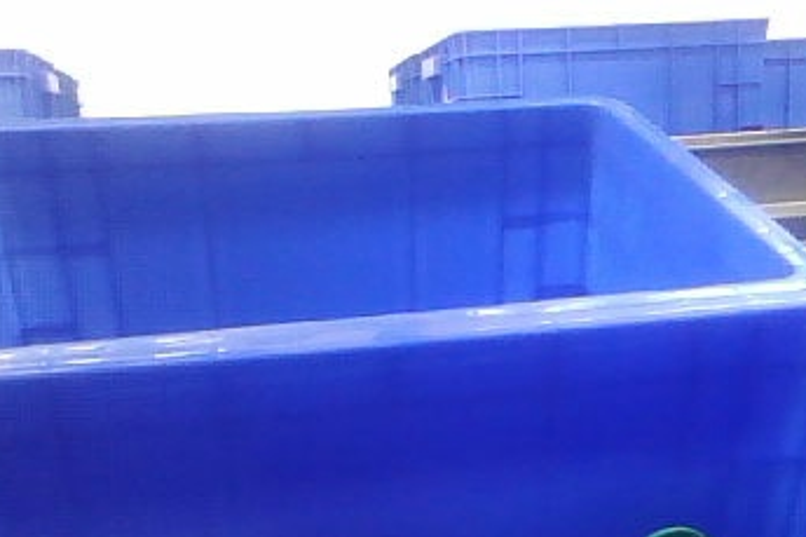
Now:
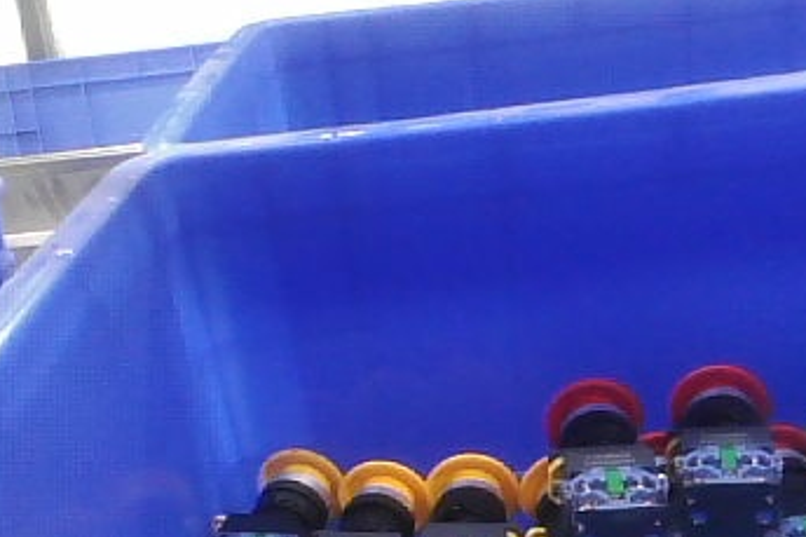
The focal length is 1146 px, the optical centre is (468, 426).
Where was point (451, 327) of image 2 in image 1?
[173, 534]
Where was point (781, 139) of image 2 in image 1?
[485, 375]
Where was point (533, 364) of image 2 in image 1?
out of view
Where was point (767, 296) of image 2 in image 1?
[473, 503]
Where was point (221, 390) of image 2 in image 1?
out of view
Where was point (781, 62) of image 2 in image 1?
[497, 196]
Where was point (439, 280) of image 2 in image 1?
[161, 493]
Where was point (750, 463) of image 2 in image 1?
out of view
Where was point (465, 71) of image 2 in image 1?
[191, 187]
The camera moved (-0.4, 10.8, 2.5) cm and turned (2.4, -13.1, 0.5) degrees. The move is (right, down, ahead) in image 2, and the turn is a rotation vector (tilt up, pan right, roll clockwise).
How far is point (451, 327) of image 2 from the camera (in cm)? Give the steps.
Same point in image 1: (173, 534)
Lens distortion: small
Without the rotation = (173, 534) rotated by (-2.4, 13.1, -0.5) degrees = (442, 580)
Disparity in y = 580 - 327 = 253 px
Pixels from centre = 580 - 426 = 154 px
Depth = (focal length · move down - pixels from centre · move ahead) / disparity = (1146 · 10.8 - 154 · 2.5) / 253 = (12376.8 - 385) / 253 = 11991.8 / 253 = 47.4 cm
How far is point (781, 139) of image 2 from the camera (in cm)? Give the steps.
Same point in image 1: (485, 375)
Lens distortion: small
Without the rotation = (485, 375) rotated by (-2.4, 13.1, -0.5) degrees = (752, 421)
Disparity in y = 421 - 139 = 282 px
Pixels from centre = 421 - 426 = -5 px
Depth = (focal length · move down - pixels from centre · move ahead) / disparity = (1146 · 10.8 - (-5) · 2.5) / 282 = (12376.8 - (-12.5)) / 282 = 12389.3 / 282 = 43.9 cm
